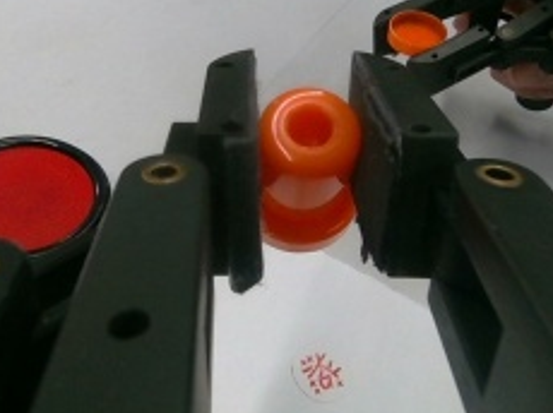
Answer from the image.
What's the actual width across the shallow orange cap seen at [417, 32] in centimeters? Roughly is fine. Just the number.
3
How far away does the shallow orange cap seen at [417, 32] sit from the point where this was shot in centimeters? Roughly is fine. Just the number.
25
